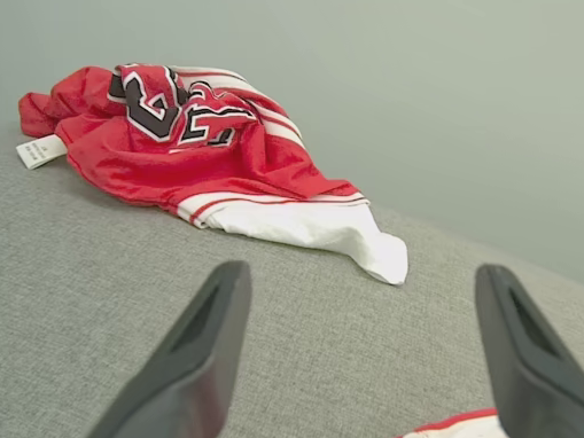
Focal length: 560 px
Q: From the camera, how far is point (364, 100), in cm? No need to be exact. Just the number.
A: 73
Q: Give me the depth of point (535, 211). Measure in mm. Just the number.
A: 720
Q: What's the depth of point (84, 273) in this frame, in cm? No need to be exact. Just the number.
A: 30
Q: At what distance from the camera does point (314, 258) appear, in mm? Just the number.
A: 359
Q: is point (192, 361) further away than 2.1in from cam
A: yes
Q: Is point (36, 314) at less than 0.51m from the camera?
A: yes
